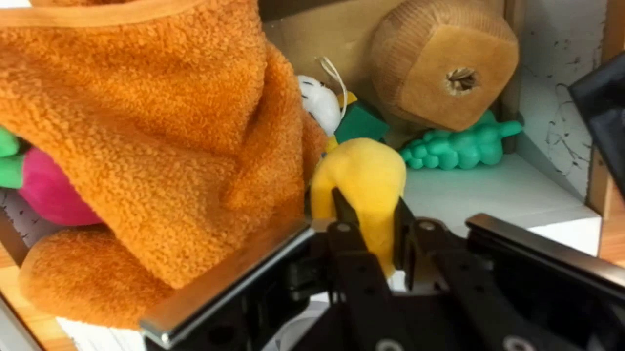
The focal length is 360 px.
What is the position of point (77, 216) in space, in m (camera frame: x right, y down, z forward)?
(-0.143, 0.024, 0.218)

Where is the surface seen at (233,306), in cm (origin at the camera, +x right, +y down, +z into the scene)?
(-2.1, 3.4, 9.4)

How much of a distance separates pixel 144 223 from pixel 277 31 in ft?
0.51

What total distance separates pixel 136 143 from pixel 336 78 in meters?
0.14

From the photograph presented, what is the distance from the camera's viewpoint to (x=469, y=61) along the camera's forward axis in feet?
0.64

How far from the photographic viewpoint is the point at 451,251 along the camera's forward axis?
0.347 ft

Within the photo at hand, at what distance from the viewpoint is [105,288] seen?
20.7cm

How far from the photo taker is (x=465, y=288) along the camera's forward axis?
89 millimetres

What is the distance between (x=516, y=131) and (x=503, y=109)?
0.065 feet

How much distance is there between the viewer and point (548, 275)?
4.27 inches

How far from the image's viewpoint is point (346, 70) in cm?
24.8

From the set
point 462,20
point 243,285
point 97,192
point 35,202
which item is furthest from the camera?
point 35,202

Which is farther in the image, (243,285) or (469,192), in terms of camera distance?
(469,192)

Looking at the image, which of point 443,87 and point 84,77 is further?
point 443,87

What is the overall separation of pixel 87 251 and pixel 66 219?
0.90 inches

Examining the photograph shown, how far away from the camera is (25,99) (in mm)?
139

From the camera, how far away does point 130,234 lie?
0.464 feet
